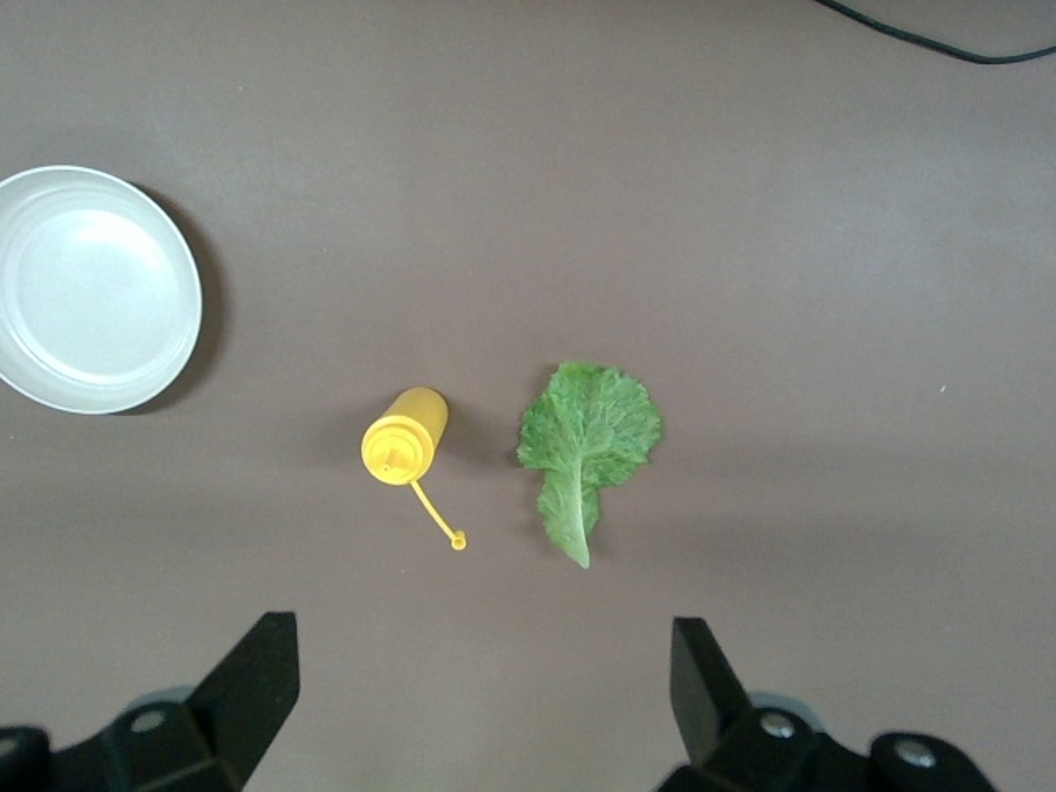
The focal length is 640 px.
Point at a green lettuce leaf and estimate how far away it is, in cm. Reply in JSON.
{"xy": [591, 429], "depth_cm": 54.5}
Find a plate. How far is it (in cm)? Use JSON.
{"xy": [101, 287], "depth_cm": 53.1}
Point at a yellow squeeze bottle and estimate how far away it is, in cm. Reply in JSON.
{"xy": [401, 441], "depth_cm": 41.1}
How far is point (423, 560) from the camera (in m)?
0.583
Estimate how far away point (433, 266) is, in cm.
53.8
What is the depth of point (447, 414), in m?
0.552
